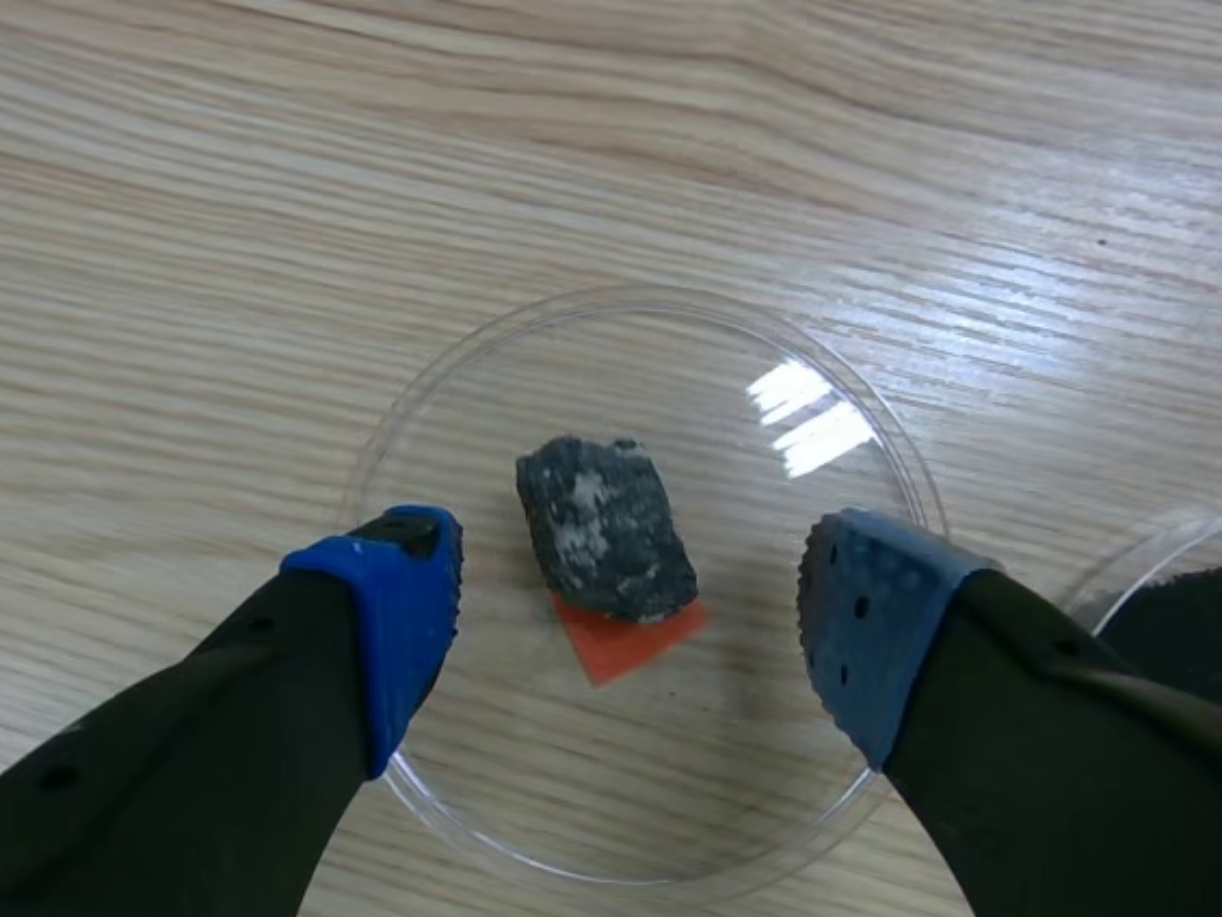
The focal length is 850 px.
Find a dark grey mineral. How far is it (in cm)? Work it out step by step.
Position in the image: (600, 526)
Opposite edges: (569, 435), (636, 624)
Size in pixels = sqrt((636 - 569)**2 + (624 - 435)**2) = 201 px
Actual size ~ 2.9 cm
Distance = focal length * actual size / size in pixels = 850 * 2.9 / 201 = 12.3 cm
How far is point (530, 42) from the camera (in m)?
0.137
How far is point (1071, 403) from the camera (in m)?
0.131
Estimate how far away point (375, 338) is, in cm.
13.7
